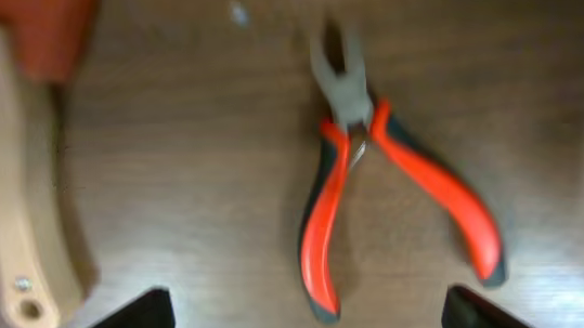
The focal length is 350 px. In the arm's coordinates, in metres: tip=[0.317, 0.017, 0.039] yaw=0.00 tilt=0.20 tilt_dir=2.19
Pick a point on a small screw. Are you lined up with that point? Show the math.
Small screw: at (22, 283)
Where the gripper would land: (321, 243)
Error right in the picture ≈ -0.124 m
Error up in the picture ≈ -0.024 m
Picture right, in the arm's axes = (cos(yaw), sin(yaw)) = (cos(0.00), sin(0.00)) = (1.000, 0.000)
Picture up, in the arm's axes = (-sin(yaw), cos(yaw)) = (0.000, 1.000)
Move = error right * picture right + error up * picture up = -0.124 * (1.000, 0.000) + (-0.024) * (0.000, 1.000) = (-0.124, -0.024) m
Goal = tip + move = (0.317, 0.017) + (-0.124, -0.024) = (0.193, -0.007) m
Distance to move = sqrt((-0.124)^2 + (-0.024)^2) = 0.126 m
Lined up (within 0.02 m)? 0.126 >= 0.02, so no
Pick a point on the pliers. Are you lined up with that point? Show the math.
Pliers: at (359, 110)
Where the gripper would land: (321, 243)
Error right in the picture ≈ 0.011 m
Error up in the picture ≈ 0.049 m
Picture right, in the arm's axes = (cos(yaw), sin(yaw)) = (cos(0.00), sin(0.00)) = (1.000, 0.000)
Picture up, in the arm's axes = (-sin(yaw), cos(yaw)) = (0.000, 1.000)
Move = error right * picture right + error up * picture up = 0.011 * (1.000, 0.000) + 0.049 * (0.000, 1.000) = (0.011, 0.049) m
Goal = tip + move = (0.317, 0.017) + (0.011, 0.049) = (0.328, 0.066) m
Distance to move = sqrt(0.011^2 + 0.049^2) = 0.050 m
Lined up (within 0.02 m)? 0.050 >= 0.02, so no
